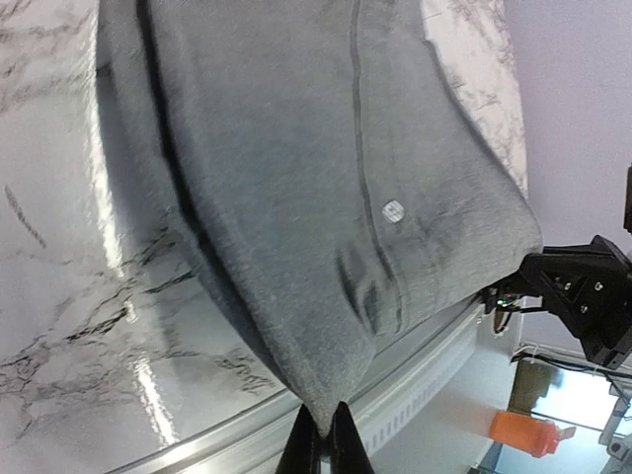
1. Q: distance between pixel x=182, y=98 and pixel x=467, y=43? Give it in inches.
14.5
2. Depth reading at pixel x=299, y=428? Give it in inches.
3.0
3. Can you tell how far pixel x=182, y=98 is from the camera? Give it in inches.
4.9
4. Tell me how far into the scene pixel x=467, y=43 sits, measured from the camera. Give it in inches.
13.2
5. How far does pixel x=443, y=82 lie from the point of view of this shot? Give it in inches.
10.1
6. Roughly how far is pixel x=149, y=386 from pixel x=418, y=446 in the actual scene? Give it in inches.
12.8
7. How far from the camera would you say pixel x=149, y=386 is? Give it in inches.
5.0
